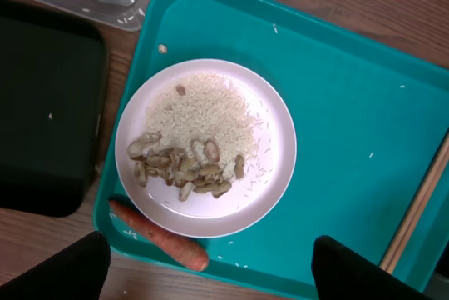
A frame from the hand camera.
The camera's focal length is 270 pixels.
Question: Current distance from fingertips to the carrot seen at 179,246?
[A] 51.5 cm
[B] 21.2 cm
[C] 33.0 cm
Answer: [B] 21.2 cm

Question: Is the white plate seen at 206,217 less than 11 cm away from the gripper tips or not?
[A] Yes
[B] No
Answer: [B] No

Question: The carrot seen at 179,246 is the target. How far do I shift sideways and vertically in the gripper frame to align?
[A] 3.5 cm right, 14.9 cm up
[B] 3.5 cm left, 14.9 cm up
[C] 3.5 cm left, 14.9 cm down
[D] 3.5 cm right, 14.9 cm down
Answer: [C] 3.5 cm left, 14.9 cm down

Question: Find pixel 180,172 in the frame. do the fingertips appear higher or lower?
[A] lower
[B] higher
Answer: [A] lower

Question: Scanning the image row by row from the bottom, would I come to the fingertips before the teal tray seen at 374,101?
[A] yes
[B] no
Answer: [A] yes

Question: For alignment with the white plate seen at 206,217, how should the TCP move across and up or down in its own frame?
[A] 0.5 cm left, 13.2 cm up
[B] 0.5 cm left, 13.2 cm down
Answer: [B] 0.5 cm left, 13.2 cm down

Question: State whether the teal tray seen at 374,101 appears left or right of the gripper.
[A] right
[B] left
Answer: [A] right

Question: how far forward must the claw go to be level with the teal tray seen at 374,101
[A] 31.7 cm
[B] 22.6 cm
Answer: [B] 22.6 cm

